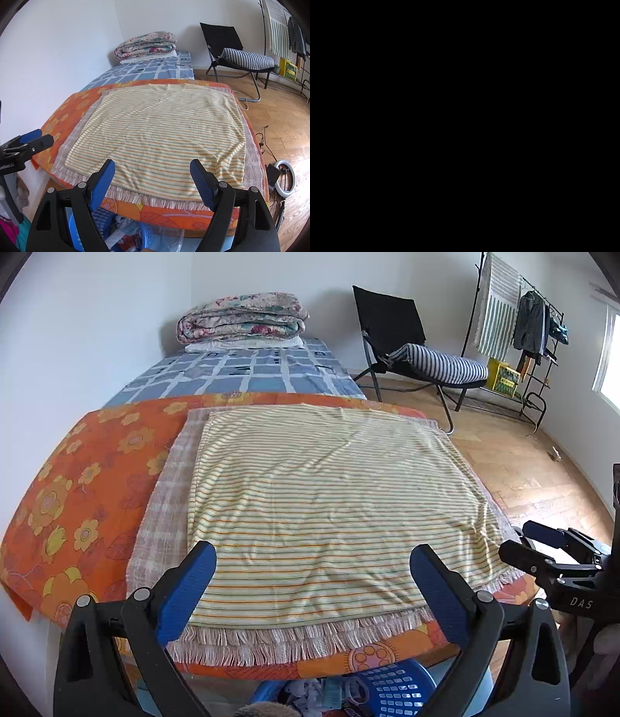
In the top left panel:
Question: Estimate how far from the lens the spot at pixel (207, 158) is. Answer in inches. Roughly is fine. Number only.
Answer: 10

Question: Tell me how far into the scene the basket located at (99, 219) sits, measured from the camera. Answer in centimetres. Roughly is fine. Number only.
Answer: 32

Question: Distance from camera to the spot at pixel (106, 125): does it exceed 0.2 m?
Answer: Yes

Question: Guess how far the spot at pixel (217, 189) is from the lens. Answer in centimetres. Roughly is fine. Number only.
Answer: 6

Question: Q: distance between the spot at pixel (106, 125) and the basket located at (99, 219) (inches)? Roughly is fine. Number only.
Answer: 14

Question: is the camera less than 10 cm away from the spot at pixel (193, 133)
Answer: No

